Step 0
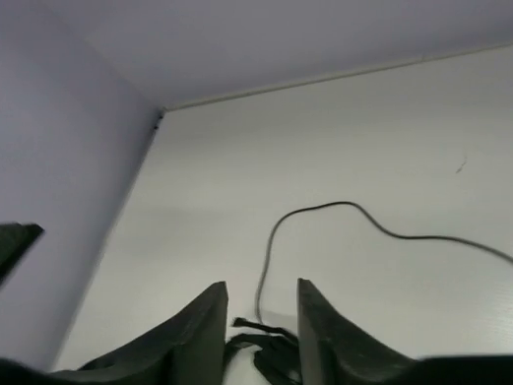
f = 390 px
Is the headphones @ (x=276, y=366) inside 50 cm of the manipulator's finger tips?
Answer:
yes
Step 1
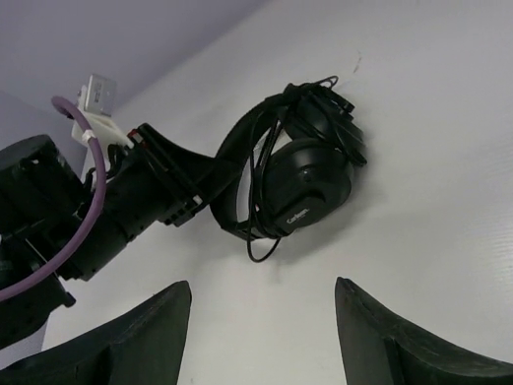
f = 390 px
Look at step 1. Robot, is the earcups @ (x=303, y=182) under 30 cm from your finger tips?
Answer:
yes
